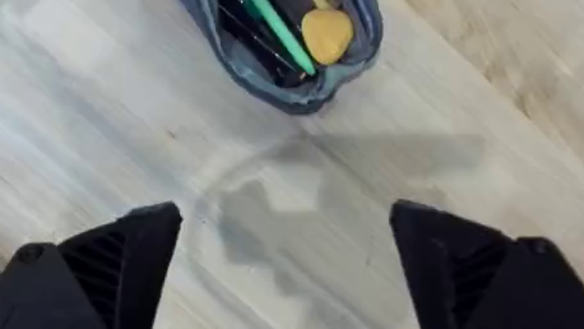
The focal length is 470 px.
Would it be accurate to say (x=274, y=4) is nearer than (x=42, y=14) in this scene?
Yes

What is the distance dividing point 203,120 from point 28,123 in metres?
0.151

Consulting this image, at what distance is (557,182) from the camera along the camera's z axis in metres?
0.401

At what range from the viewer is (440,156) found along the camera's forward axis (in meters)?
0.400

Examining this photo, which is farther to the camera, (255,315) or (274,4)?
(255,315)

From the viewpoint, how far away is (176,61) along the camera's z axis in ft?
1.292

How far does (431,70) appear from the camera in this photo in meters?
0.394

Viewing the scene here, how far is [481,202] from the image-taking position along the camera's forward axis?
40.3 cm

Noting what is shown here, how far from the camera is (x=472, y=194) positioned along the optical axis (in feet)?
1.320

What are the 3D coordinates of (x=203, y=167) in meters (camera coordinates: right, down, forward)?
(-0.077, 0.003, 0.401)

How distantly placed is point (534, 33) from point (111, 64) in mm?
352

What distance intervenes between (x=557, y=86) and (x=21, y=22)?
451mm

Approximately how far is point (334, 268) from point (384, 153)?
109 mm

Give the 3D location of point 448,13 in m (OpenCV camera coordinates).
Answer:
(0.128, -0.124, 0.390)

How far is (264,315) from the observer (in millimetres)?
413

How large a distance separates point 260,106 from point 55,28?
0.184 m

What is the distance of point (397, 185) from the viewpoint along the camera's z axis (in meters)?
0.402

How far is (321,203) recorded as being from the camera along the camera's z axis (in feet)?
1.325

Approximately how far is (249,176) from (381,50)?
6.04 inches

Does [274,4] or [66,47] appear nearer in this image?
[274,4]

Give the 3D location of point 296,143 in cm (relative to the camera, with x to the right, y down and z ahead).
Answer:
(0.4, -1.8, 39.9)
